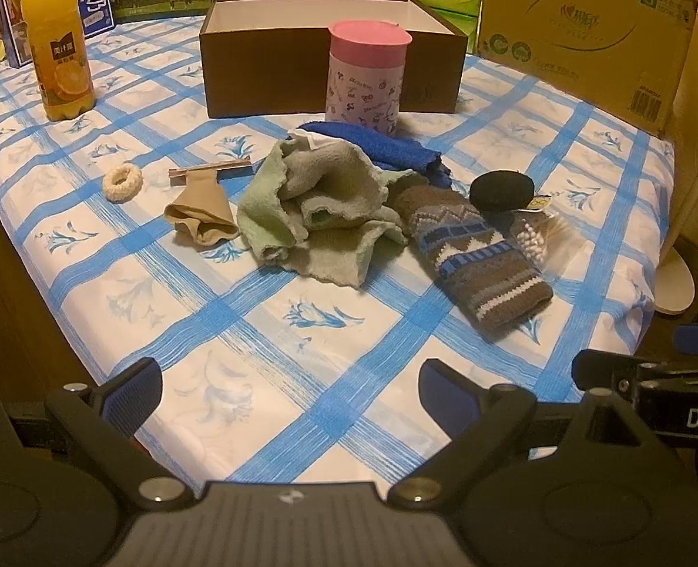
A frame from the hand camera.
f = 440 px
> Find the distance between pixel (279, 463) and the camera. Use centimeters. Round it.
Approx. 25 centimeters.
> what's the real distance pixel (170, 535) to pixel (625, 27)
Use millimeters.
Approx. 827 millimeters.
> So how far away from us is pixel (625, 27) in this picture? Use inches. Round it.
Approx. 21 inches.
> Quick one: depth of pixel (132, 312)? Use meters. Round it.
Approx. 0.31 meters.
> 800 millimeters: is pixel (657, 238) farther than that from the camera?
No.
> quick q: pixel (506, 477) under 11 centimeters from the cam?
Yes.
